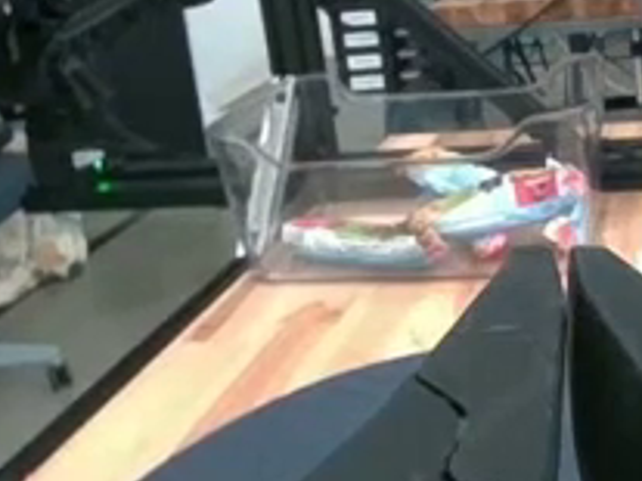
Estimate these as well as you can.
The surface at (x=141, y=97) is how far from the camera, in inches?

Roughly 141.7 inches

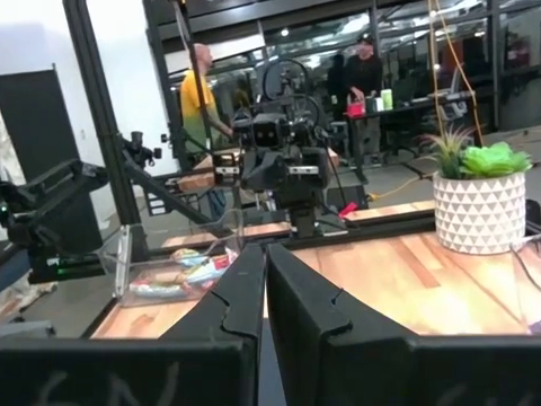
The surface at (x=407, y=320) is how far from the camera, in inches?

Roughly 19.2 inches

